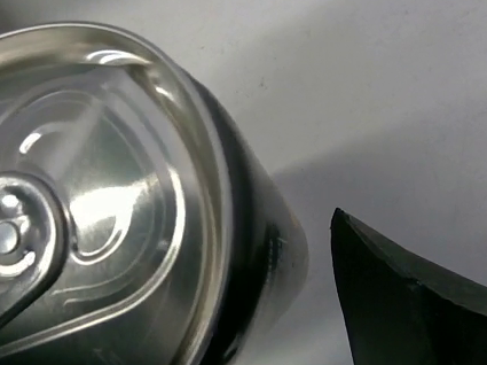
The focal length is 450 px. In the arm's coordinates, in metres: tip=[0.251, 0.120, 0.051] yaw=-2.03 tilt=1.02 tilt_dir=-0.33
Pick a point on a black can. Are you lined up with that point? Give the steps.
Black can: pixel (47, 241)
Spot straight below the gripper: (238, 225)
Offset right in the image ≈ -0.015 m
Offset up in the image ≈ -0.004 m
Image right, in the arm's axes = (cos(yaw), sin(yaw)) = (cos(-2.03), sin(-2.03)) = (-0.443, -0.896)
Image up, in the arm's axes = (-sin(yaw), cos(yaw)) = (0.896, -0.443)
Move = offset right * image right + offset up * image up = -0.015 * (-0.443, -0.896) + (-0.004) * (0.896, -0.443) = (0.003, 0.015) m
New position = tip + move = (0.251, 0.120) + (0.003, 0.015) = (0.254, 0.135) m
Length of the move = sqrt(0.003^2 + 0.015^2) = 0.015 m
Lined up (within 0.02 m)? 0.015 < 0.02, so yes
